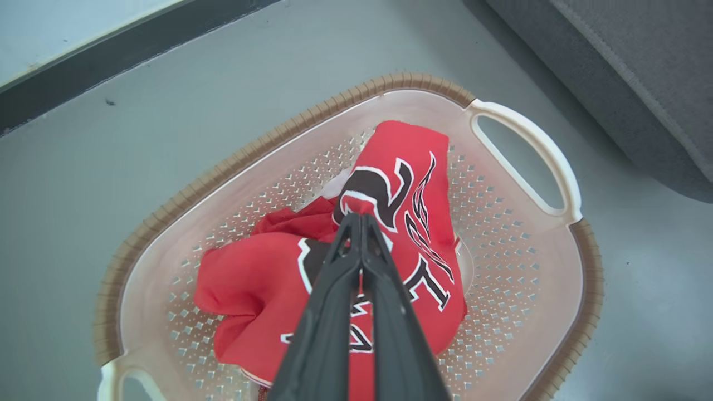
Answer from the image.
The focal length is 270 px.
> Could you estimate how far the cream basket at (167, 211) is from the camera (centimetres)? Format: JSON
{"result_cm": 15.5}
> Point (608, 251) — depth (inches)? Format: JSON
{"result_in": 14.3}
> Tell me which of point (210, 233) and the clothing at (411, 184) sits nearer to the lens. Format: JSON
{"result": "clothing at (411, 184)"}
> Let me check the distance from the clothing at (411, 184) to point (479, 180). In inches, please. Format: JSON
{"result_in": 4.7}
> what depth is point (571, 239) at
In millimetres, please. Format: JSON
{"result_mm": 188}
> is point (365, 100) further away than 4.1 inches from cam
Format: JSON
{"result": true}
